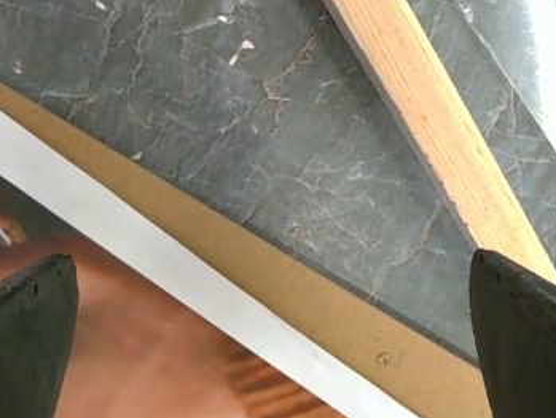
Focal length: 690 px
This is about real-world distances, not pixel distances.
distance the spot at pixel (309, 398) to the spot at pixel (488, 40): 13cm
closest to lens, the spot at pixel (553, 332) or the spot at pixel (309, 398): The spot at pixel (553, 332)
the spot at pixel (440, 7) z distance from camera: 20cm
depth of the spot at pixel (488, 40): 21cm
